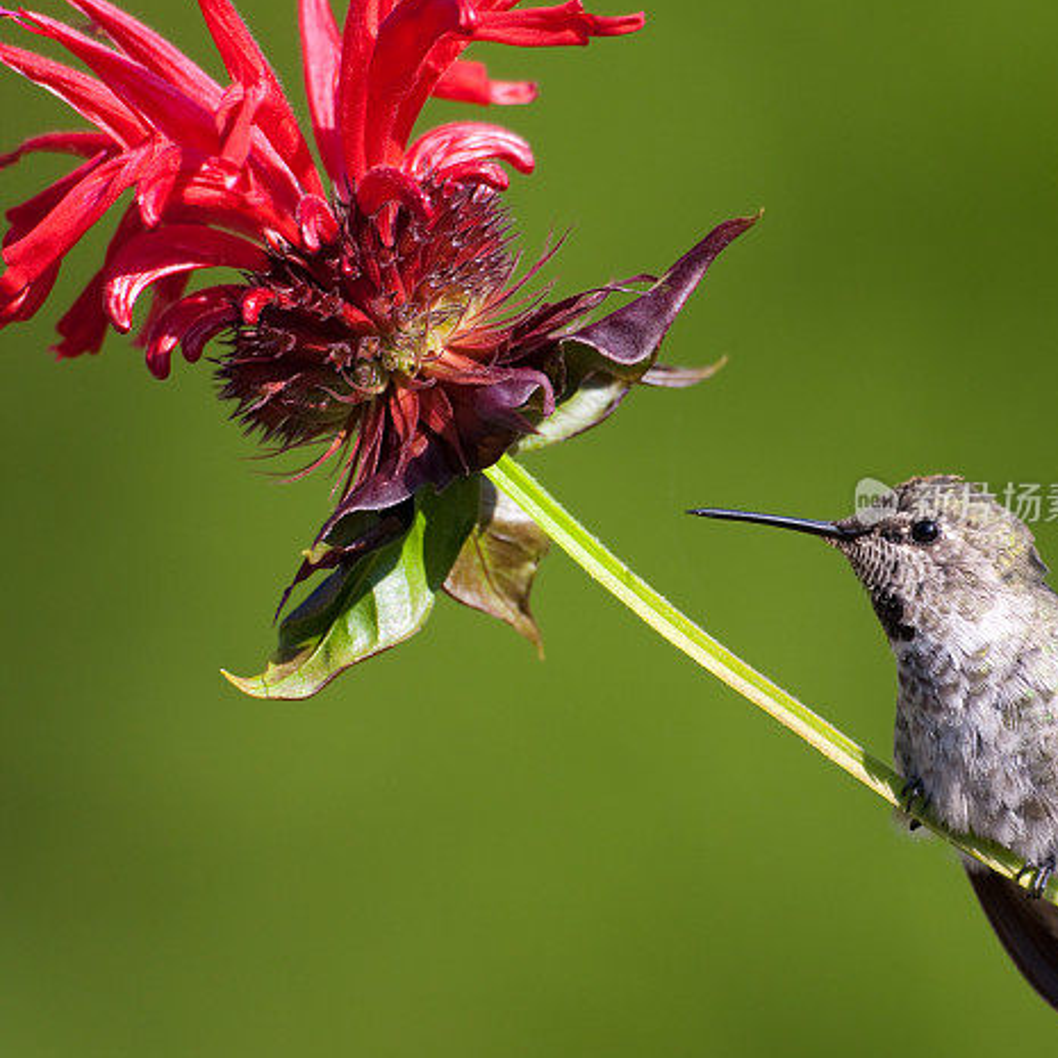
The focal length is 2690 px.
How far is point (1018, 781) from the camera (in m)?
0.340
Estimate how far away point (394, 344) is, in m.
0.297
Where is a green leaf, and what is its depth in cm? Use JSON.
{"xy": [369, 599], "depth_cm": 28.9}
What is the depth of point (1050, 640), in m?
0.345
